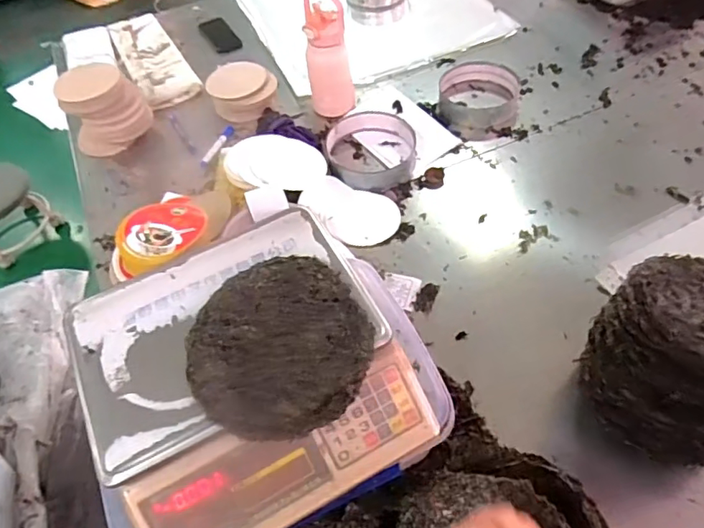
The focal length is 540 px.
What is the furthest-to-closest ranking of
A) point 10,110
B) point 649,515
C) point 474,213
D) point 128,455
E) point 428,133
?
point 10,110, point 428,133, point 474,213, point 649,515, point 128,455

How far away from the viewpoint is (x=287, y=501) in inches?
21.97

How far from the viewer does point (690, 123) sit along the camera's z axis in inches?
45.54

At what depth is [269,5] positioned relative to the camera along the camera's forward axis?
147.9 cm

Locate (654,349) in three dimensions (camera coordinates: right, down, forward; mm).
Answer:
(338, 96, 604)

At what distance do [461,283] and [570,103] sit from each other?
0.56 m

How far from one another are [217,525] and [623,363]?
0.49 m

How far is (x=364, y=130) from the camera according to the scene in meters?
1.19

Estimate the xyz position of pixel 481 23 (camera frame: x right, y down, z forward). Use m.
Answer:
(0.350, -0.652, 1.467)

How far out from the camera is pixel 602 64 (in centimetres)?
129.8

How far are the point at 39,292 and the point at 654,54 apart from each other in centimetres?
140.3

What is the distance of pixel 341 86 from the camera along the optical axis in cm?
119.3

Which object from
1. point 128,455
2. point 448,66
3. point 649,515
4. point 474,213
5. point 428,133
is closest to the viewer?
point 128,455

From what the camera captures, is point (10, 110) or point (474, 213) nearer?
point (474, 213)

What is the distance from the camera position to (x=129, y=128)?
1.17m

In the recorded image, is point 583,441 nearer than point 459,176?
Yes

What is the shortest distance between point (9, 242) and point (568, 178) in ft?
5.74

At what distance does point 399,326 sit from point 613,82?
2.991 ft

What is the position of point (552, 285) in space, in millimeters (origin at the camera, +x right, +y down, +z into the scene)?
(351, 38, 945)

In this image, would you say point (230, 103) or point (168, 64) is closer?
point (230, 103)

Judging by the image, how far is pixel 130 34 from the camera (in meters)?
1.46

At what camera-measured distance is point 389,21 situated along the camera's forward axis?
1.54 metres

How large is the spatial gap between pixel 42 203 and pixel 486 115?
5.080 feet
